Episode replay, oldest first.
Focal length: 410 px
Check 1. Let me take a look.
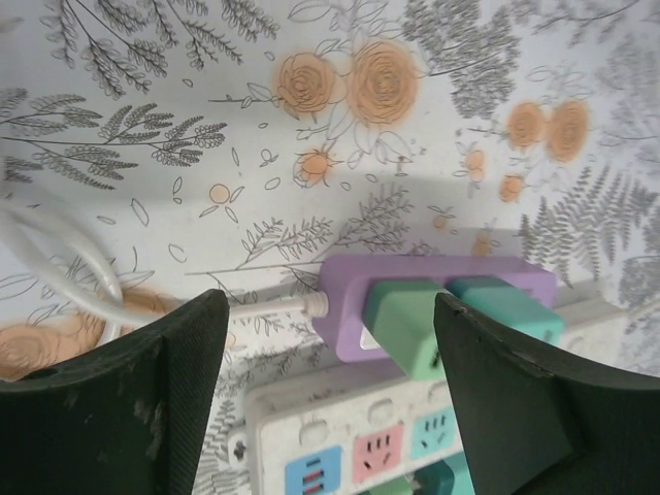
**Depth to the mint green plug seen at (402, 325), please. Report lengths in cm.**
approximately 17.4 cm

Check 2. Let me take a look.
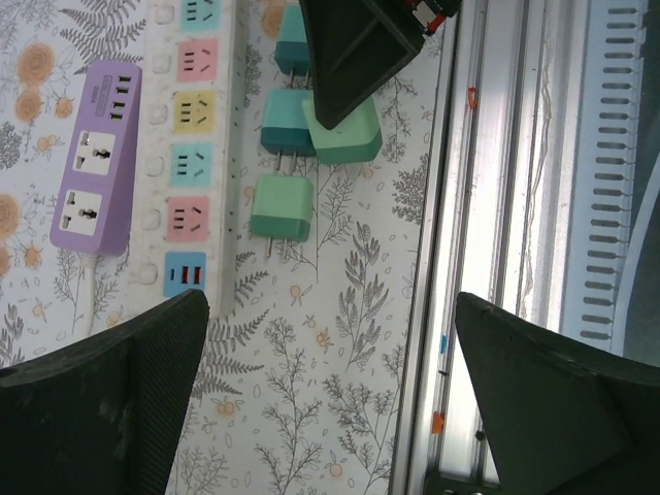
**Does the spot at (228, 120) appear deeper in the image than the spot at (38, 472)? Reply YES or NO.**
YES

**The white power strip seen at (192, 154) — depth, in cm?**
approximately 30.8 cm

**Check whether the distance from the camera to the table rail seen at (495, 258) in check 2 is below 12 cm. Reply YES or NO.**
NO

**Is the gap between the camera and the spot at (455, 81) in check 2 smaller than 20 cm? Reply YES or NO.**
NO

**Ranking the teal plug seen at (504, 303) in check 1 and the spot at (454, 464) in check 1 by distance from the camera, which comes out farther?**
the spot at (454, 464) in check 1

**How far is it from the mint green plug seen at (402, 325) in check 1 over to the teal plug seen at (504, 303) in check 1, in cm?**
approximately 6.1 cm

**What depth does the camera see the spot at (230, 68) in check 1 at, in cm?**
approximately 17.3 cm

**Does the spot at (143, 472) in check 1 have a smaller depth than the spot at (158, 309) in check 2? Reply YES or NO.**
YES

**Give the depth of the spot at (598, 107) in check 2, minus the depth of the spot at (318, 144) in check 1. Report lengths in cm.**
8.7 cm

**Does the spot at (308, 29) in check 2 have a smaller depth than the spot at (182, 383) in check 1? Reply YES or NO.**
NO

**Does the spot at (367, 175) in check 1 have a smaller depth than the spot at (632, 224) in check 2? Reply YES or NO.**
YES

